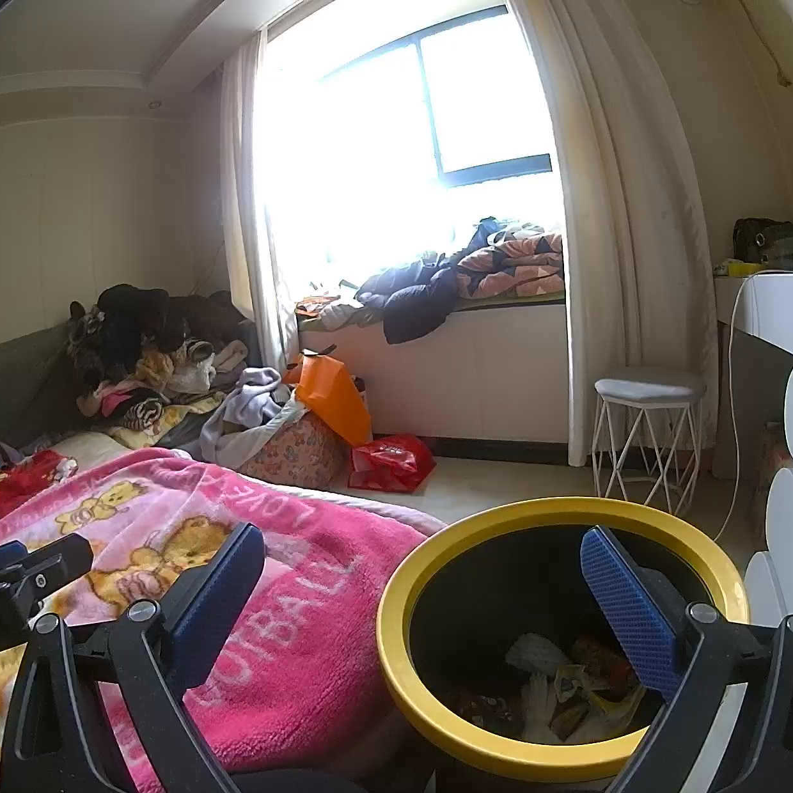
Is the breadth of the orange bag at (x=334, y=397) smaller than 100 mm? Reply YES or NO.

NO

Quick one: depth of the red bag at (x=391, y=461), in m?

1.555 m

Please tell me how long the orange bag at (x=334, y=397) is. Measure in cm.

40.1 cm

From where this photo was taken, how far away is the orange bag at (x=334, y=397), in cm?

159.4 cm

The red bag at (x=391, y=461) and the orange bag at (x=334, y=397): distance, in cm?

35.4 cm

